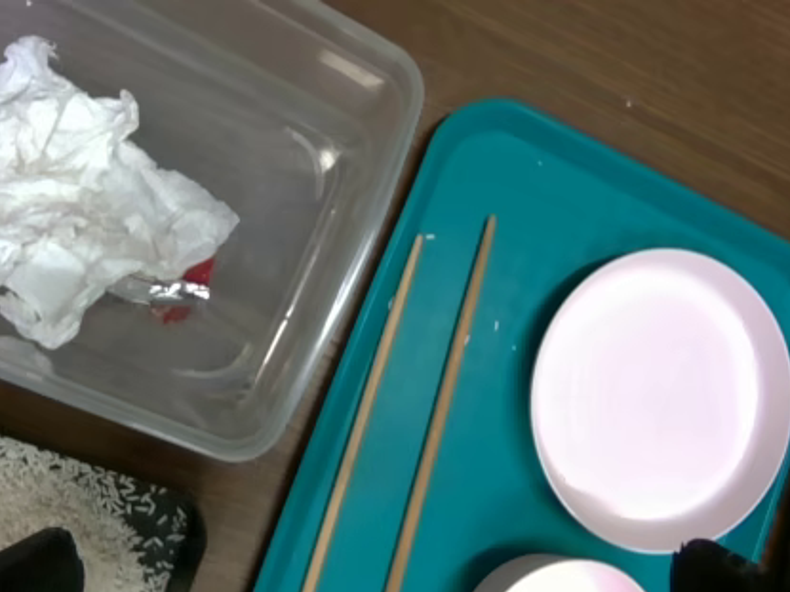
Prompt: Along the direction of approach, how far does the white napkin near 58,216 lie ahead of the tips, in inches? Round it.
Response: 8

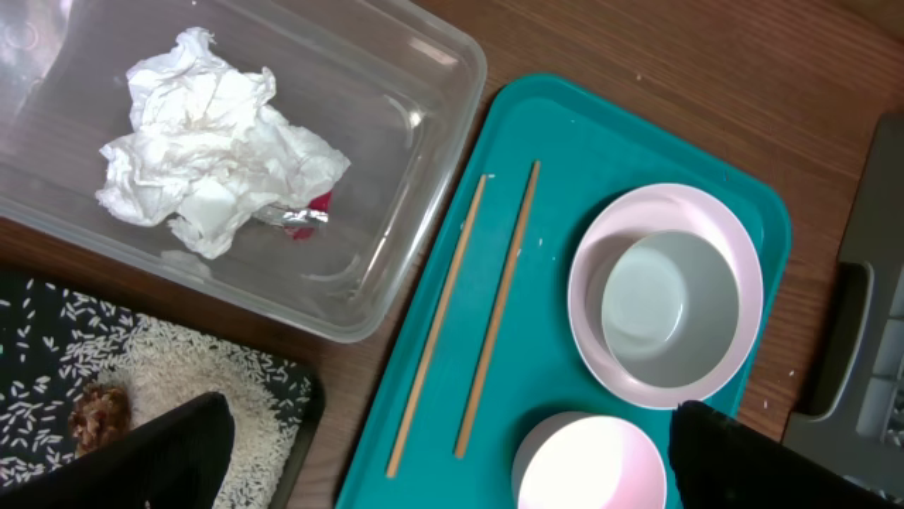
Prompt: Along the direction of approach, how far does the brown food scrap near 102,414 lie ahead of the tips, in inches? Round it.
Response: 6

